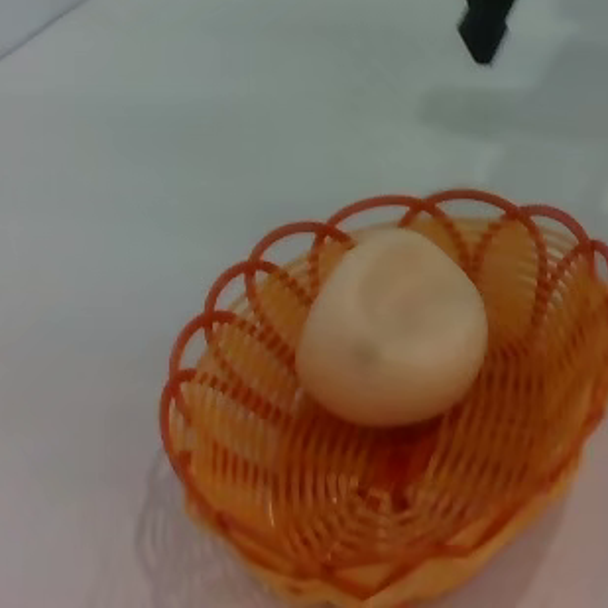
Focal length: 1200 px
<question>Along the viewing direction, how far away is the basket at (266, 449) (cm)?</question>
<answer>Approximately 36.4 cm.</answer>
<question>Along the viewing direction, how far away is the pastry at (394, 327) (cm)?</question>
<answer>Approximately 37.2 cm.</answer>
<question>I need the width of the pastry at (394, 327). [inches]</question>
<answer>My estimate is 2.2 in.</answer>
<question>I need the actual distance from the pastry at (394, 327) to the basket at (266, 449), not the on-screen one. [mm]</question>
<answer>That's roughly 54 mm.</answer>
